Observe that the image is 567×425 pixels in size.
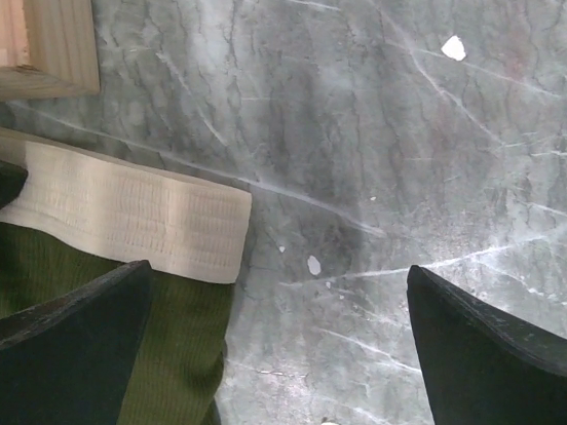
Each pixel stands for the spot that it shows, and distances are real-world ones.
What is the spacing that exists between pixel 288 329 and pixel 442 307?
9.5cm

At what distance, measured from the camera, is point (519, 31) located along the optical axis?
0.582 ft

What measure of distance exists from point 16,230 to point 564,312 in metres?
0.237

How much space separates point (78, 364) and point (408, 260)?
134 mm

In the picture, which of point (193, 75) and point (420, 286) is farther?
point (193, 75)

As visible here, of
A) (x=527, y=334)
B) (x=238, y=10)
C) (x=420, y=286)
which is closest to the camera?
(x=527, y=334)

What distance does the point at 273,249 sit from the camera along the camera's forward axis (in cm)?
19.1

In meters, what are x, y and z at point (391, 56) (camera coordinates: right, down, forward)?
(0.044, -0.064, 0.181)

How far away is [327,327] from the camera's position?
0.194m

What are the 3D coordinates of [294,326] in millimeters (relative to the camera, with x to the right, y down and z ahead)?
(5, 51, 194)

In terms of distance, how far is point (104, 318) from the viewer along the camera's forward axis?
4.48 inches

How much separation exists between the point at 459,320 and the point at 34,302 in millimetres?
172

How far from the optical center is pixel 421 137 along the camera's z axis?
0.602 feet

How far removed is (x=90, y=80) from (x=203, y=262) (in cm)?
8.6

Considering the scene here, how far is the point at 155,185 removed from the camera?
18.6 cm

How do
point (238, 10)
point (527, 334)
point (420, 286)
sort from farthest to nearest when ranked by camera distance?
point (238, 10) → point (420, 286) → point (527, 334)

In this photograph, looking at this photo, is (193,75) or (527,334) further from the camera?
(193,75)

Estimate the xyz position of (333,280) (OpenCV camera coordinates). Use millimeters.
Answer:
(22, 30, 191)

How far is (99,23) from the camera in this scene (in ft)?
0.610

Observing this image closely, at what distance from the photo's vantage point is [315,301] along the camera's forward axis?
0.193m

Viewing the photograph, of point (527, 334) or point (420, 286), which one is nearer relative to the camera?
point (527, 334)

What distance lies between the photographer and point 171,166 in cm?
19.0

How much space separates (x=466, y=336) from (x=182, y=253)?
12.3cm
